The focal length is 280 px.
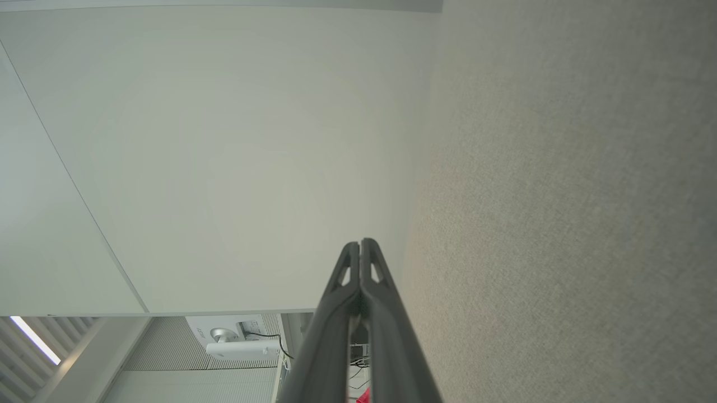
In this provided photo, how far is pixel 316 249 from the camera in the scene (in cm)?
84.5

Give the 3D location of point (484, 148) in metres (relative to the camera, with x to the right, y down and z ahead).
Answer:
(0.110, -0.045, 0.236)

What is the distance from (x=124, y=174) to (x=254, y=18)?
0.502 meters

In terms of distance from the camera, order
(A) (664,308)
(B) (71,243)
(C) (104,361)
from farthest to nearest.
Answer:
1. (C) (104,361)
2. (B) (71,243)
3. (A) (664,308)

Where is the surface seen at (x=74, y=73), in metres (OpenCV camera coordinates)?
(-0.622, -0.284, 0.582)

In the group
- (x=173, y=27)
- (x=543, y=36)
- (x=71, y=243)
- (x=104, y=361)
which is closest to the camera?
(x=543, y=36)

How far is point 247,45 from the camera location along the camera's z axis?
1.949 feet

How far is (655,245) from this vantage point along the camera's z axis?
4.07 inches

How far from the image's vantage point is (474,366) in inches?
9.85

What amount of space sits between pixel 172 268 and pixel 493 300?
2.982ft

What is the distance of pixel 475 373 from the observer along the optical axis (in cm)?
24.6

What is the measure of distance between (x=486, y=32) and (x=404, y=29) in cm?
42.6

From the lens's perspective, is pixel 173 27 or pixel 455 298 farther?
pixel 173 27

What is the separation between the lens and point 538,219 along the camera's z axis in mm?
168

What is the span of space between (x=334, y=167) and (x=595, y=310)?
642mm

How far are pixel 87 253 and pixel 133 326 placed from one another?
104.9cm

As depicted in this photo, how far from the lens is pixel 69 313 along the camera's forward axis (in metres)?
0.870

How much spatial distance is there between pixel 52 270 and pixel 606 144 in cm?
125.1

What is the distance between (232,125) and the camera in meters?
0.663

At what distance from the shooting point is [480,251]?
0.788ft

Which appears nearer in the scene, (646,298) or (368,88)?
(646,298)

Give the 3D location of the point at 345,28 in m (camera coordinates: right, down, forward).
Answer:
(-0.022, -0.373, 0.591)

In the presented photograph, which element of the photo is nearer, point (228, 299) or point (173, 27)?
point (173, 27)
